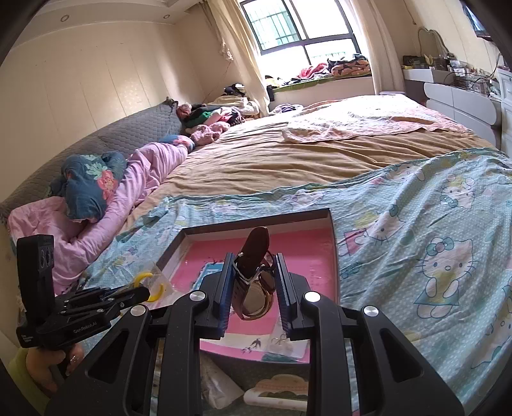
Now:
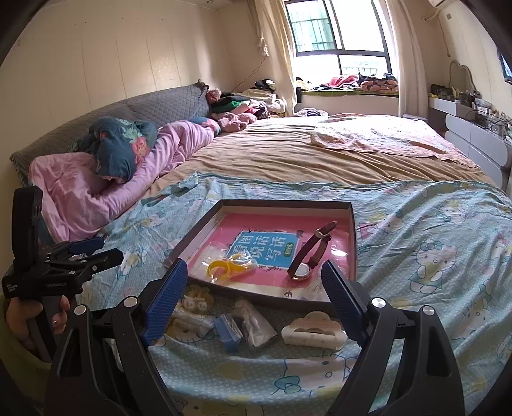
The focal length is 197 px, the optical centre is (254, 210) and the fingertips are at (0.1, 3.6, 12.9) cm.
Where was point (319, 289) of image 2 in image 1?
[285, 338]
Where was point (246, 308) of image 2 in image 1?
[205, 366]
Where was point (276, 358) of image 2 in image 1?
out of view
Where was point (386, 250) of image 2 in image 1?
[381, 267]
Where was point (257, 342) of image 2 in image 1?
[219, 405]
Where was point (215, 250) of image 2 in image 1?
[178, 291]
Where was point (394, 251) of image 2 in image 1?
[392, 267]
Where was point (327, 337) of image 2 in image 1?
[299, 403]
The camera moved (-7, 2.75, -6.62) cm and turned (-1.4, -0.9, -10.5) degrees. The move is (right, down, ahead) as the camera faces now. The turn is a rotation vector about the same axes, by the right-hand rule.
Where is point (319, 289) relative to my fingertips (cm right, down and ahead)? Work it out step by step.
In image 1: (285, 338)
Lens distortion: too large to triangulate
Estimated depth ≈ 23.9 cm
Right of the camera ≈ 8.7 cm
Down from the camera ≈ 10.5 cm
Offset = (right, down, depth) − fingertips = (8.7, 10.5, 23.9) − (0.1, 3.6, 12.9) = (8.6, 6.9, 11.0) cm
Would the fingertips close on that exact spot? no
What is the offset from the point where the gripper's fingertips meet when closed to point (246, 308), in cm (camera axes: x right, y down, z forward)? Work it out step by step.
In image 1: (205, 366)
Lens distortion: too large to triangulate
Estimated depth ≈ 23.0 cm
Right of the camera ≈ -1.0 cm
Down from the camera ≈ 12.4 cm
Offset = (right, down, depth) − fingertips = (-1.0, 12.4, 23.0) − (0.1, 3.6, 12.9) = (-1.1, 8.8, 10.1) cm
Would the fingertips close on that exact spot? no
